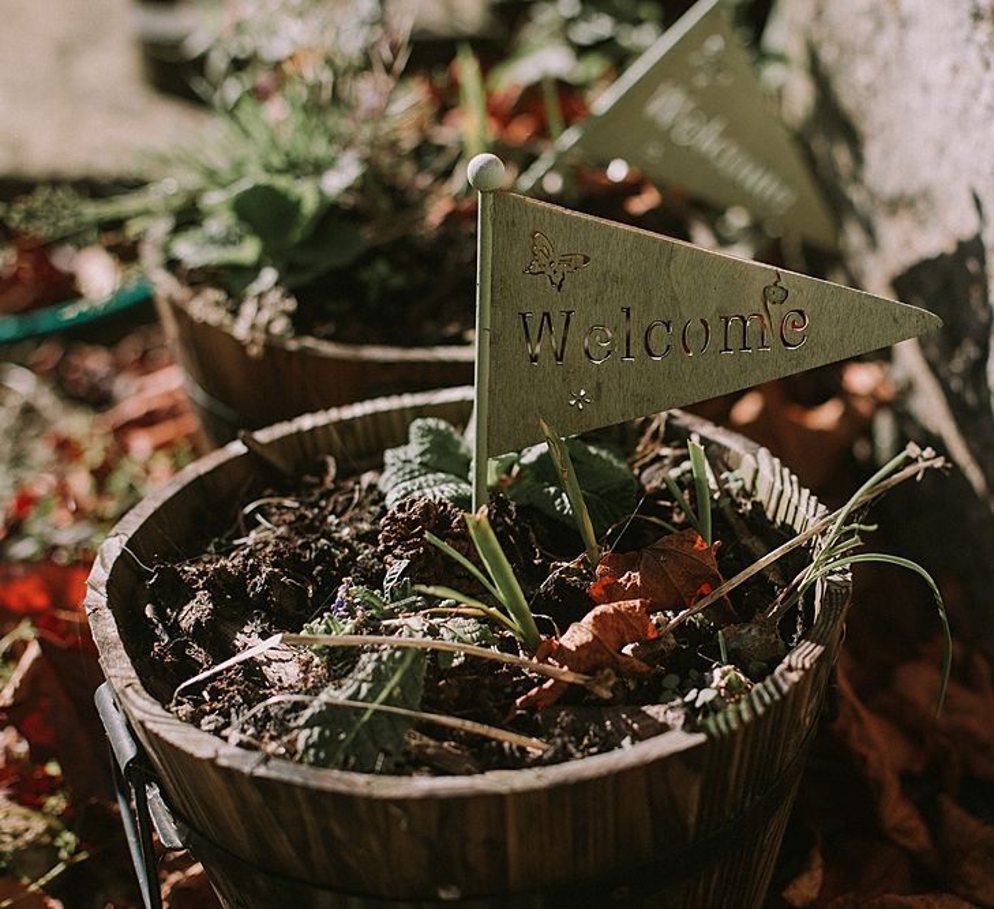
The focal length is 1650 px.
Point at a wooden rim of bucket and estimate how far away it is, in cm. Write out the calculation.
Pixel: (441, 785)
Opposite edges: (97, 643), (839, 627)
Size in the image = sqrt((839 - 97)^2 + (643 - 627)^2) = 742 px
Real size ≈ 23.1 cm
Depth = focal length * real size / size in the image = 1650 * 23.1 / 742 = 51.4 cm
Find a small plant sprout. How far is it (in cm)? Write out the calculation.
Pixel: (573, 492)
Opposite edges: (543, 420), (597, 563)
Size in the image = sqrt((597 - 543)^2 + (563 - 420)^2) = 153 px
Real size ≈ 5.4 cm
Depth = focal length * real size / size in the image = 1650 * 5.4 / 153 = 58.2 cm
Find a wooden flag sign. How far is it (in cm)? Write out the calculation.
Pixel: (642, 323)
Opposite edges: (479, 323), (937, 323)
Size in the image = 937 - 479 = 458 px
Real size ≈ 15.9 cm
Depth = focal length * real size / size in the image = 1650 * 15.9 / 458 = 57.3 cm
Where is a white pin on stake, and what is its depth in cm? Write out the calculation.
Pixel: (486, 186)
Opposite edges: (475, 510), (486, 153)
Size in the image = sqrt((486 - 475)^2 + (510 - 153)^2) = 357 px
Real size ≈ 12.1 cm
Depth = focal length * real size / size in the image = 1650 * 12.1 / 357 = 55.9 cm
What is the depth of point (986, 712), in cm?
71.7
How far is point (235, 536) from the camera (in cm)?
64.0
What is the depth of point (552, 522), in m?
0.620
